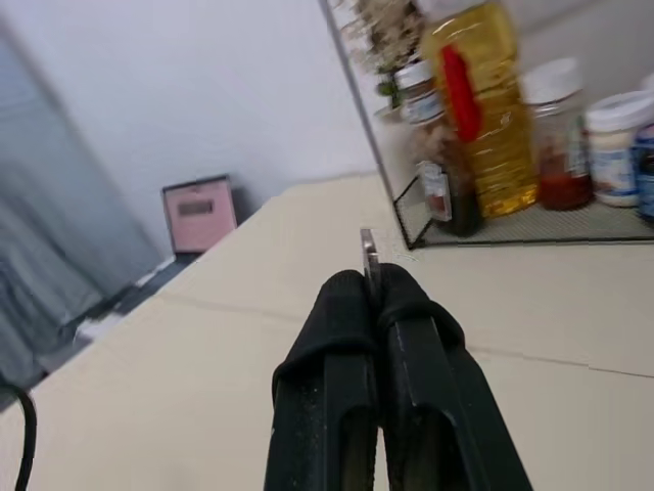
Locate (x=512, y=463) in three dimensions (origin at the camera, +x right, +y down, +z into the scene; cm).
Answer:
(2.5, 2.9, 5.4)

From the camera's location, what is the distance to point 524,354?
0.302 metres

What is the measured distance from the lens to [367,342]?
6.5cm

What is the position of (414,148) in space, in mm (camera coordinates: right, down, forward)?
(101, -108, 452)

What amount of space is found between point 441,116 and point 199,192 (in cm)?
81.9

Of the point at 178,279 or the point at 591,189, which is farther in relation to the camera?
the point at 178,279

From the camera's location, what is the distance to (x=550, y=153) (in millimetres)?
415

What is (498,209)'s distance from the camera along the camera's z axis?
0.477 metres

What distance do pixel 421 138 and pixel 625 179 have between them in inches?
7.71

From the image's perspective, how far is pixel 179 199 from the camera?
1172 mm

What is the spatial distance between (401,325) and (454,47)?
0.415 meters

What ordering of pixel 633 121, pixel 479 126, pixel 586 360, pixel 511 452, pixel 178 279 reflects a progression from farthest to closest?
1. pixel 178 279
2. pixel 479 126
3. pixel 633 121
4. pixel 586 360
5. pixel 511 452

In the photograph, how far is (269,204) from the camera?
89.1cm

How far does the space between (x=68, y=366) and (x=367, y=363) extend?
68.6 cm

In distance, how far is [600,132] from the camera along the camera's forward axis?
1.214 ft

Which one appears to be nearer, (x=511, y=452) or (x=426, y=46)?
(x=511, y=452)

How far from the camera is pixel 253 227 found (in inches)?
31.25

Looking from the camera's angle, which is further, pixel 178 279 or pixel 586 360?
pixel 178 279

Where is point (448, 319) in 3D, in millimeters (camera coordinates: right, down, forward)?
(22, 13, 71)

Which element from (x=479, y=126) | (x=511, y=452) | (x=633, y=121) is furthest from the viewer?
(x=479, y=126)

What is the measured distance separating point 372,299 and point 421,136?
15.69 inches

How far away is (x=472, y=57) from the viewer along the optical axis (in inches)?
16.10

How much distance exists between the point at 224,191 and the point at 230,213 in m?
0.060
